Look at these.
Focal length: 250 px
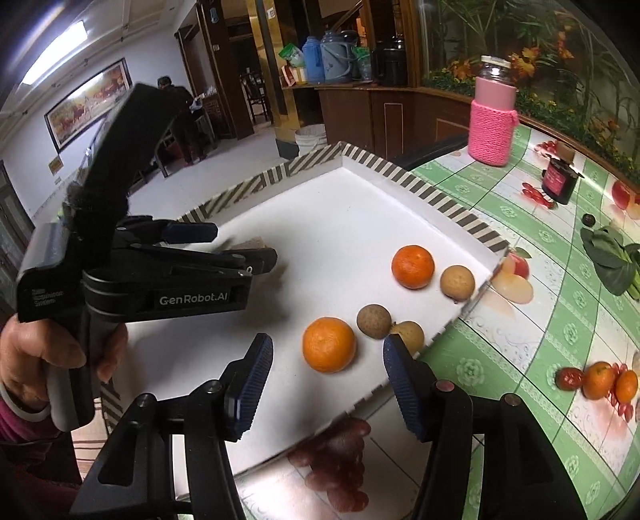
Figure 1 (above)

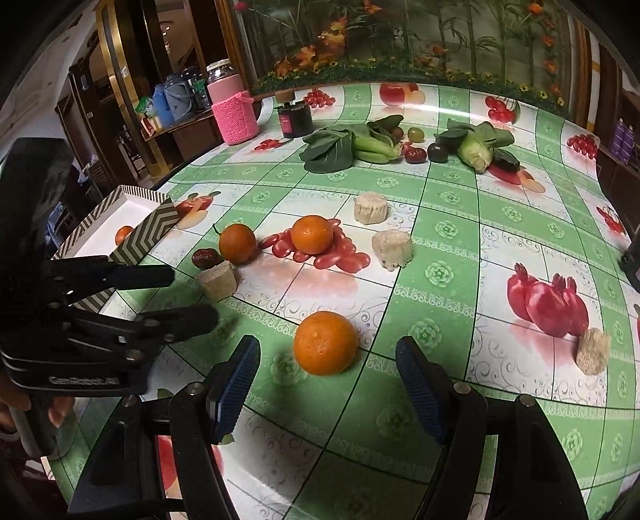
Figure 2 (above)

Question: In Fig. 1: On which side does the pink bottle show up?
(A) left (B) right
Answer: B

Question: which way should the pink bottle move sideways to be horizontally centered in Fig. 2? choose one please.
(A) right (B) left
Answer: A

